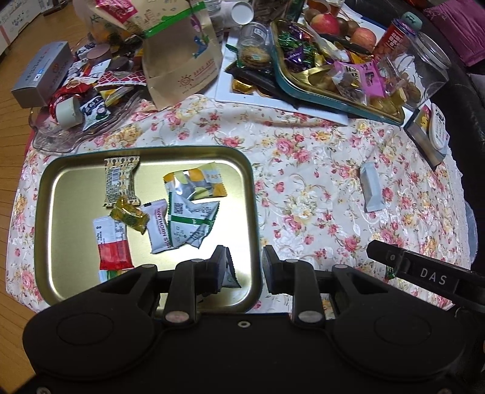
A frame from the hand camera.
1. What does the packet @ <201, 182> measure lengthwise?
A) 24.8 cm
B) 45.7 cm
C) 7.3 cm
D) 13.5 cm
C
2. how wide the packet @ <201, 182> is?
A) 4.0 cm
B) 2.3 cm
A
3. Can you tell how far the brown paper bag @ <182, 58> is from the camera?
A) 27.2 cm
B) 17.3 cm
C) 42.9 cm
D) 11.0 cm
A
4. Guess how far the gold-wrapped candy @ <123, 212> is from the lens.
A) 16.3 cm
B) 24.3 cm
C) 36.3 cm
B
